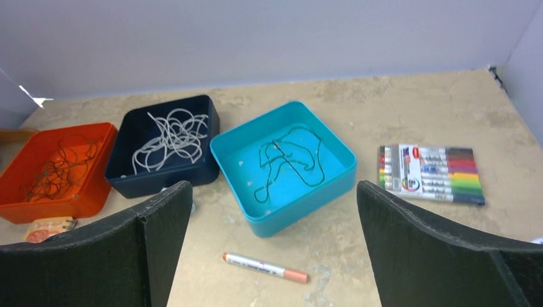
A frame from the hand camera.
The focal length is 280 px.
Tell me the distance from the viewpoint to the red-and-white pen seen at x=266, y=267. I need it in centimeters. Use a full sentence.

From the lens, the red-and-white pen seen at x=266, y=267 is about 37.5 cm away.

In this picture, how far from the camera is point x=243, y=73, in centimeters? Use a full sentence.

Point x=243, y=73 is at a depth of 64.9 cm.

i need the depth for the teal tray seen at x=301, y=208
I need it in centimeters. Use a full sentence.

The z-distance from the camera to the teal tray seen at x=301, y=208 is 40.0 cm.

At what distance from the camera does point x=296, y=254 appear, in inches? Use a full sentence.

Point x=296, y=254 lies at roughly 15.4 in from the camera.

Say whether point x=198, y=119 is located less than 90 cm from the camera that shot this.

yes

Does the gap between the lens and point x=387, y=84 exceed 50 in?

no

